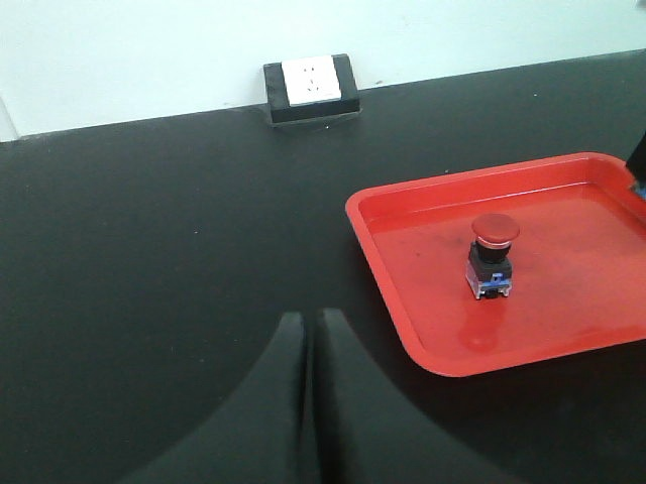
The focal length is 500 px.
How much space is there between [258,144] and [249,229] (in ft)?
0.691

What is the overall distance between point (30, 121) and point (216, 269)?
0.515 meters

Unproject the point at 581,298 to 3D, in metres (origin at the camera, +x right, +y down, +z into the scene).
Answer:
(0.241, 0.071, 0.451)

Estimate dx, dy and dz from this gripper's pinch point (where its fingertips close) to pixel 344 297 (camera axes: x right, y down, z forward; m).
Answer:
(0.030, 0.045, 0.358)

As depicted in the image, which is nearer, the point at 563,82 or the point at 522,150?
the point at 522,150

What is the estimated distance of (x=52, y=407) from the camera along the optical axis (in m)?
0.404

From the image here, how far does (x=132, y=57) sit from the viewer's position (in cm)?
79.4

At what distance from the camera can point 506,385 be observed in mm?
390

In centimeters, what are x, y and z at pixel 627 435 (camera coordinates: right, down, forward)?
(22.0, 15.1, 35.2)

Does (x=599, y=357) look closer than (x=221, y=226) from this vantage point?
Yes

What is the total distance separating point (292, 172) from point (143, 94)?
0.329 metres

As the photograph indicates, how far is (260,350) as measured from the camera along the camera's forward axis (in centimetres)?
43.7

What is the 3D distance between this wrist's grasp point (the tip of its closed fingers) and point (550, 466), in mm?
303

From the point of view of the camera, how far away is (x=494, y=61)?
90.3cm

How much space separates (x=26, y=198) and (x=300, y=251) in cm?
39.9

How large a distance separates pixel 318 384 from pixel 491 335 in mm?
356

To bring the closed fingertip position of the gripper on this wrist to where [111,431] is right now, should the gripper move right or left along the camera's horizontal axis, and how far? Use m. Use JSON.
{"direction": "left", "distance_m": 0.154}

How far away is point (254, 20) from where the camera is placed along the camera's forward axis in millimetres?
792

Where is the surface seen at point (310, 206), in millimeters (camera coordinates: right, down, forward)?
(-3, -17, 608)

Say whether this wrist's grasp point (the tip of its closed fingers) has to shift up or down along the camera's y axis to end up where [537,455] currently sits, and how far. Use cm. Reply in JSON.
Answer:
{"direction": "down", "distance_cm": 13.1}

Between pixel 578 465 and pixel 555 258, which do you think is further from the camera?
pixel 555 258

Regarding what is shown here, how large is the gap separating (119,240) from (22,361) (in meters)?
0.173

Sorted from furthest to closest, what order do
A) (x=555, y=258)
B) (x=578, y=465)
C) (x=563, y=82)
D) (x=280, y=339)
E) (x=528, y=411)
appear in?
(x=563, y=82) → (x=555, y=258) → (x=528, y=411) → (x=578, y=465) → (x=280, y=339)

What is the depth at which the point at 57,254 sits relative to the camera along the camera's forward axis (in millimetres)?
570

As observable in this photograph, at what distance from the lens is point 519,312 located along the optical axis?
1.456 ft

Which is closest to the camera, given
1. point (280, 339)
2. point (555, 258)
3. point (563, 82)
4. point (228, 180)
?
point (280, 339)

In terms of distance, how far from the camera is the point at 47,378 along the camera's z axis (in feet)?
1.406
